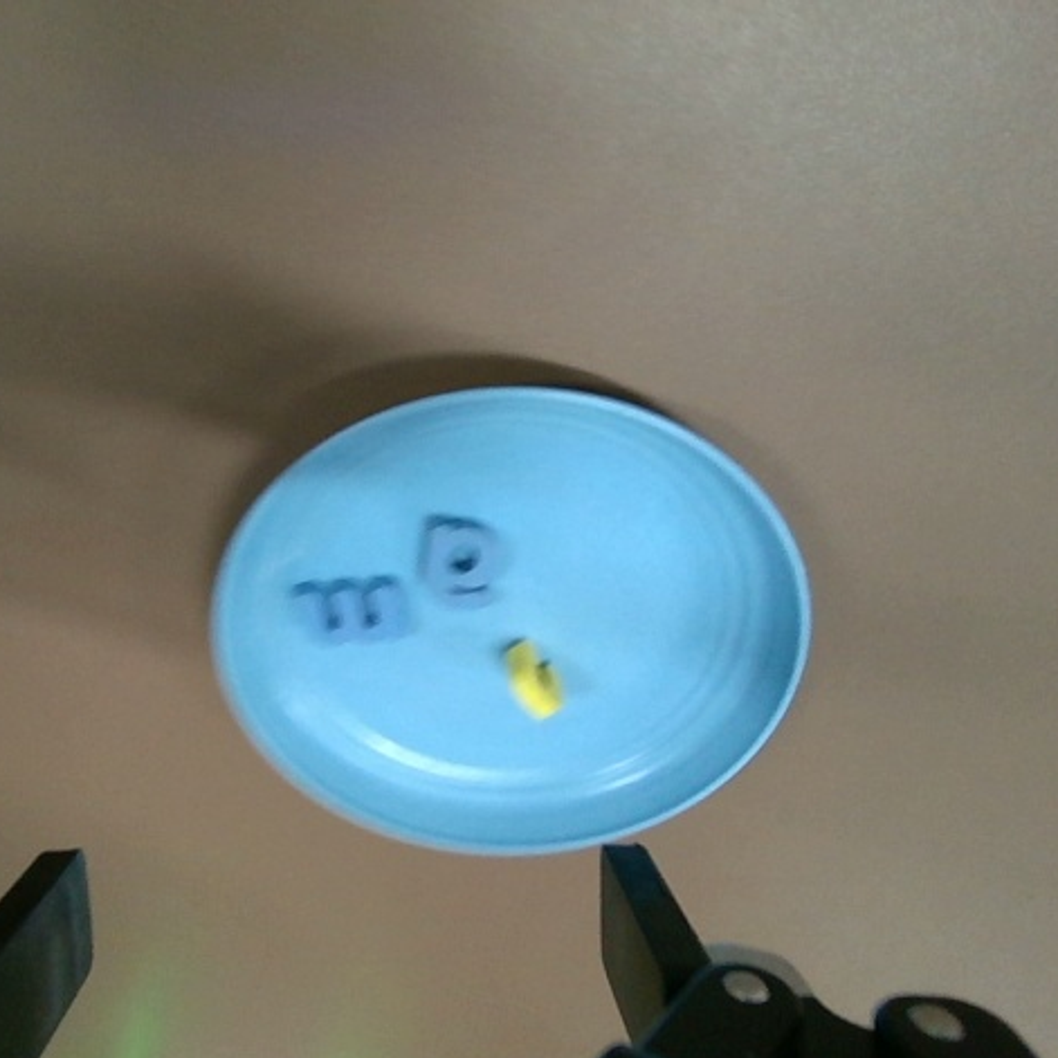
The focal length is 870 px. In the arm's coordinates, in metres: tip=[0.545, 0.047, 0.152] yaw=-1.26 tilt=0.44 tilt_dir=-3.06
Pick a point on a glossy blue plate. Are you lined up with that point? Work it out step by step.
Glossy blue plate: at (477, 522)
Going straight down, the gripper lands at: (412, 498)
Error right in the picture ≈ 0.021 m
Error up in the picture ≈ -0.009 m
Picture right, in the arm's axes = (cos(yaw), sin(yaw)) = (cos(-1.26), sin(-1.26)) = (0.306, -0.952)
Picture up, in the arm's axes = (-sin(yaw), cos(yaw)) = (0.952, 0.306)
Move = error right · picture right + error up · picture up = 0.021 · (0.306, -0.952) + (-0.009) · (0.952, 0.306) = (-0.002, -0.023) m
Goal = tip + move = (0.545, 0.047) + (-0.002, -0.023) = (0.543, 0.024) m
Distance to move = √((-0.002)² + (-0.023)²) = 0.023 m
Lined up (within 0.02 m)? 0.023 ≥ 0.02, so no
